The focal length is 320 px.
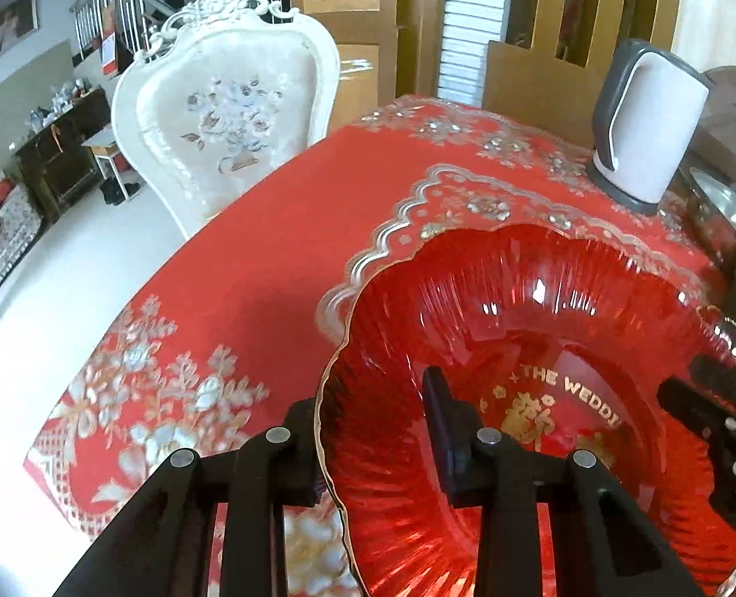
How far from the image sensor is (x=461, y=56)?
0.756m

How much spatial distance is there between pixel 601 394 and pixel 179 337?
0.929 feet

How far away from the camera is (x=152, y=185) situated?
512mm

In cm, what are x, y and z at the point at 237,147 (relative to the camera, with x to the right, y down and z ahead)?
(-27.6, -31.5, 58.7)

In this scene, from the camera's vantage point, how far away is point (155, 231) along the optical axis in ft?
4.873

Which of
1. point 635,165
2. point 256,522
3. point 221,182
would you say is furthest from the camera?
point 221,182

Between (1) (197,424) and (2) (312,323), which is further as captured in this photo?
(2) (312,323)

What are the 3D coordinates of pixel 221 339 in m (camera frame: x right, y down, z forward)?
(-0.108, 0.030, 0.220)

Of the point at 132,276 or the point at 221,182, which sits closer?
the point at 221,182

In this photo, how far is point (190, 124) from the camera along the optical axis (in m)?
0.492

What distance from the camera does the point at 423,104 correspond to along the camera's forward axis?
0.525m

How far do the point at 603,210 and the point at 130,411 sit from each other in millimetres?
539

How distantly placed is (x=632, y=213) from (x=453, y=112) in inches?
13.92

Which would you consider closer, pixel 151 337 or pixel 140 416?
pixel 140 416

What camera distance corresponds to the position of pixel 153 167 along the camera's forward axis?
19.29 inches

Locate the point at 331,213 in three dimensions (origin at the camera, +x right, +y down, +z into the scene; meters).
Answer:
(-0.036, -0.083, 0.307)

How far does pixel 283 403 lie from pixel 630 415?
0.672ft

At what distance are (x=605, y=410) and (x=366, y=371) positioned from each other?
128mm

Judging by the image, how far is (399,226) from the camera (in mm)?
292

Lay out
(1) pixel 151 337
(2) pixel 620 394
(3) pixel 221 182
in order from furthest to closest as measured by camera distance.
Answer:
(3) pixel 221 182 > (1) pixel 151 337 > (2) pixel 620 394

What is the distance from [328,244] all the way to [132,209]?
211.3 cm

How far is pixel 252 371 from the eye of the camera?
204 mm

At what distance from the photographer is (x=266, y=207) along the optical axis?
0.315 meters
